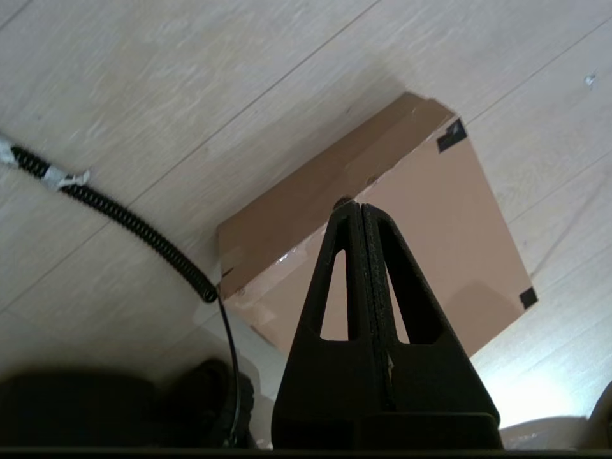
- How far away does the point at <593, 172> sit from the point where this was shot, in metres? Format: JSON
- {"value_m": 0.603}
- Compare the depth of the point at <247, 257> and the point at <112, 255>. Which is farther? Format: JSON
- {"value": "point at <112, 255>"}
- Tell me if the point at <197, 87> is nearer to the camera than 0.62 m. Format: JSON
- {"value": true}
